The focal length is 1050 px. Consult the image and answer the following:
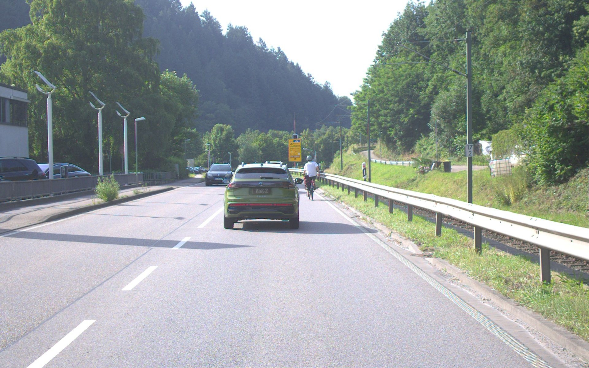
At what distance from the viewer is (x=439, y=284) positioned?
512 inches

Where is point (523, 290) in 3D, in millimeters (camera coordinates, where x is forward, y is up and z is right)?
(11477, -1196, 2518)

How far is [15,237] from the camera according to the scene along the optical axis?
67.6 ft

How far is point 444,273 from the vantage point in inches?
565

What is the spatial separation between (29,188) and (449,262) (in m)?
20.0

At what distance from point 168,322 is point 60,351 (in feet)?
5.74

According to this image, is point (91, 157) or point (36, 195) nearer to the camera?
point (36, 195)

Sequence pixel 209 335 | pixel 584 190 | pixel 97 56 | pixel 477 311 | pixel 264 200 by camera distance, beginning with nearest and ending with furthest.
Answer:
pixel 209 335, pixel 477 311, pixel 264 200, pixel 584 190, pixel 97 56

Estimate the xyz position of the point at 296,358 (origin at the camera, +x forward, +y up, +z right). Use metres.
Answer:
(8.19, -1.38, 0.03)

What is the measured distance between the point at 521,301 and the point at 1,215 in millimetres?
18766

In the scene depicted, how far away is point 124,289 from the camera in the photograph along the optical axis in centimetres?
1246

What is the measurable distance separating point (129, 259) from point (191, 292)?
417cm

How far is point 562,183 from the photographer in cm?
4513

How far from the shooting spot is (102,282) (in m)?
13.2

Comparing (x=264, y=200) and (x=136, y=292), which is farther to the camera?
(x=264, y=200)

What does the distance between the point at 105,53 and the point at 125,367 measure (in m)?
68.1

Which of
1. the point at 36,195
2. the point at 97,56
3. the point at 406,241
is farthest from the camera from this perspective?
the point at 97,56

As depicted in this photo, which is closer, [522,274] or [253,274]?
[522,274]

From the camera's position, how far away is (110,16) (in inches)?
2959

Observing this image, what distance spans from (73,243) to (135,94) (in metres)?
56.7

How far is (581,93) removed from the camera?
141 feet

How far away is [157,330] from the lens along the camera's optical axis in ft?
30.9

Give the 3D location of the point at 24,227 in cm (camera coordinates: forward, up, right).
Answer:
(2322, -103, -593)
